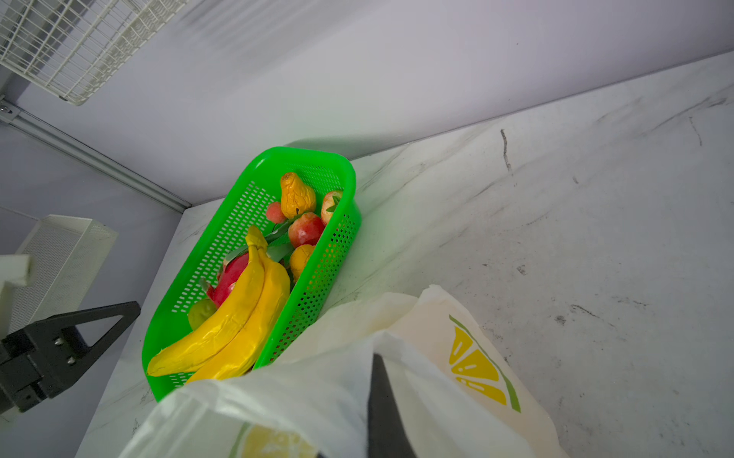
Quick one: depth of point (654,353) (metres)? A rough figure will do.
It's about 0.22 metres away.
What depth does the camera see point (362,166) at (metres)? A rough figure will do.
The camera is 0.48 metres from point (362,166).
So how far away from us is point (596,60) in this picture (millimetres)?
I'd say 325 millimetres.
